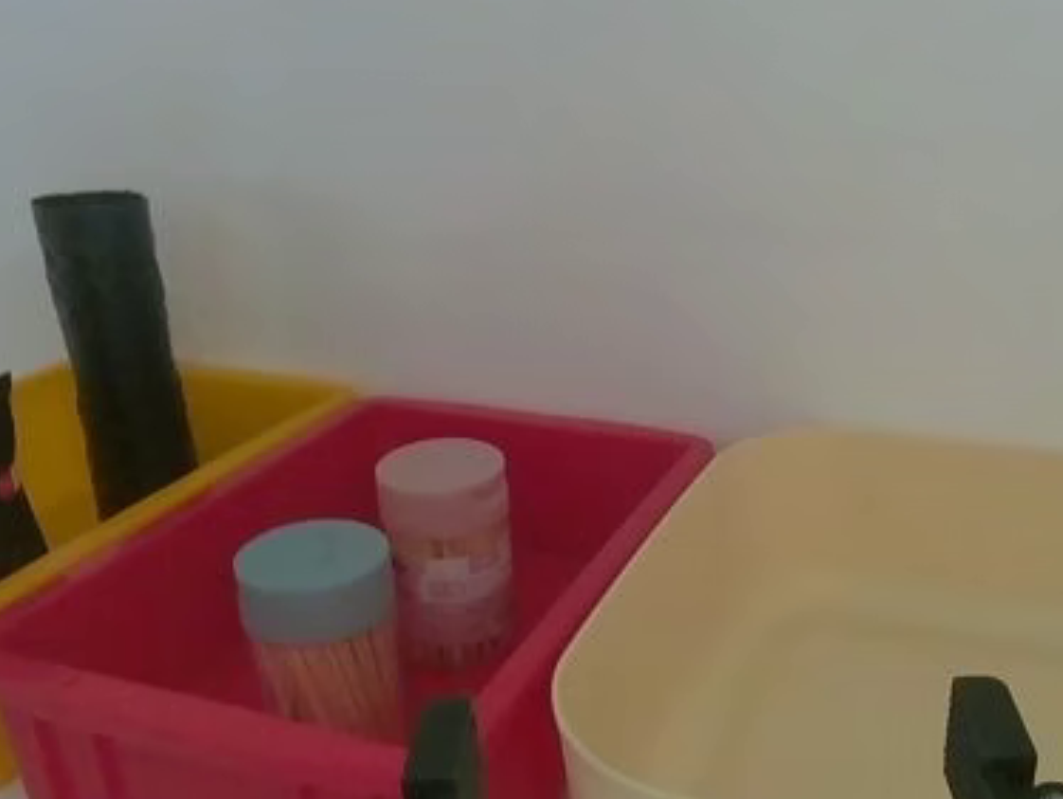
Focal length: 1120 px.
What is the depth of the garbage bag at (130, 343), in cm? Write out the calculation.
Real size ≈ 4.1 cm
Edges: (70, 357), (167, 336)
Size in the image = √((167 − 70)² + (357 − 336)²) = 99 px
Depth = focal length × real size ÷ size in the image = 1120 × 4.1 ÷ 99 = 46.4 cm
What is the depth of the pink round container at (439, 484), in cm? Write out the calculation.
Real size ≈ 8.9 cm
Edges: (437, 439), (459, 665)
Size in the image = √((459 − 437)² + (665 − 439)²) = 227 px
Depth = focal length × real size ÷ size in the image = 1120 × 8.9 ÷ 227 = 43.9 cm
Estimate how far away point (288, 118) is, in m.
0.503
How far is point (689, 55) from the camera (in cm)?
43.3
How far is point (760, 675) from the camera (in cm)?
44.0
